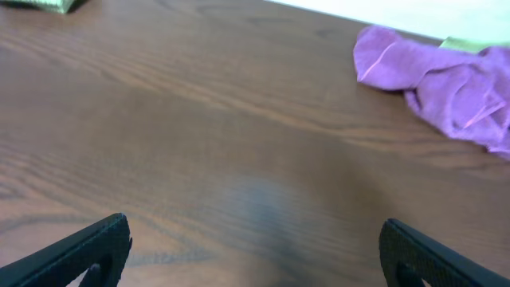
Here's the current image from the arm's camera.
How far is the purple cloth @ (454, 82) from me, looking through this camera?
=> 33.3 cm
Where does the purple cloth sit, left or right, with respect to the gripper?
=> Right
